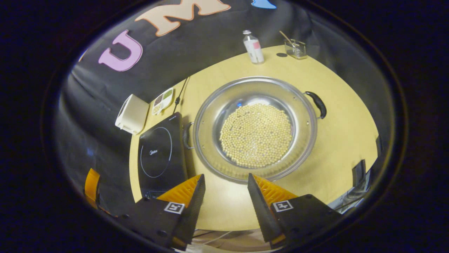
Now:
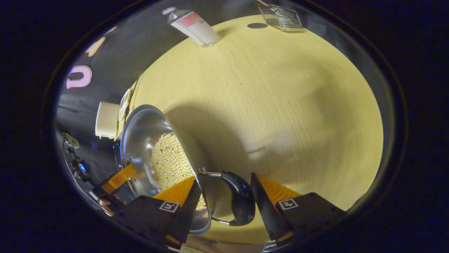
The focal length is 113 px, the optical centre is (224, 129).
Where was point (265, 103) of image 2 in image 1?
[299, 89]
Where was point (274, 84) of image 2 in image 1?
[300, 82]
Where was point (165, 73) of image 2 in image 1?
[225, 76]
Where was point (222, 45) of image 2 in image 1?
[267, 65]
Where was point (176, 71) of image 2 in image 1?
[239, 76]
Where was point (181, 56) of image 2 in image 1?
[236, 68]
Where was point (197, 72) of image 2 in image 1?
[258, 77]
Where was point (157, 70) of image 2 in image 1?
[212, 75]
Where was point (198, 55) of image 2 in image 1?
[252, 69]
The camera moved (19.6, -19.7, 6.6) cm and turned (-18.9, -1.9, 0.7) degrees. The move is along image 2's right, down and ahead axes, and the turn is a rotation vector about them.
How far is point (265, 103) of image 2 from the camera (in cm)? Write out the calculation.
In image 1: (299, 89)
Lens distortion: too large to triangulate
Depth by eye ≈ 15.1 cm
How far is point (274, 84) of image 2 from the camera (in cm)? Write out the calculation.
In image 1: (300, 82)
Lens distortion: too large to triangulate
Depth by eye ≈ 14.8 cm
